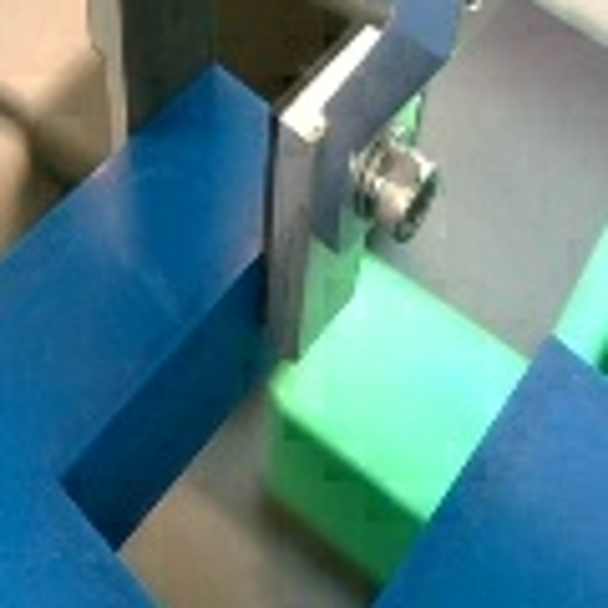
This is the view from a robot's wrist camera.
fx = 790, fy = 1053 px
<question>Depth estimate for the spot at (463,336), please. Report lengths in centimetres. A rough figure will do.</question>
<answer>21 cm</answer>
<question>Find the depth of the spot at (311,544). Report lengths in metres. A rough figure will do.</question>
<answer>0.21 m</answer>
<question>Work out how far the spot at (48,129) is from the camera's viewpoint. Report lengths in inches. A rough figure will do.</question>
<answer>9 in</answer>
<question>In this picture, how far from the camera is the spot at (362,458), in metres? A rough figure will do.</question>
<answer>0.19 m</answer>
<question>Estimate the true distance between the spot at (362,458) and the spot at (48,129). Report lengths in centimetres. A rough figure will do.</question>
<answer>12 cm</answer>
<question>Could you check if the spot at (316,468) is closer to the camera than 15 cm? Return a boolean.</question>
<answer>false</answer>
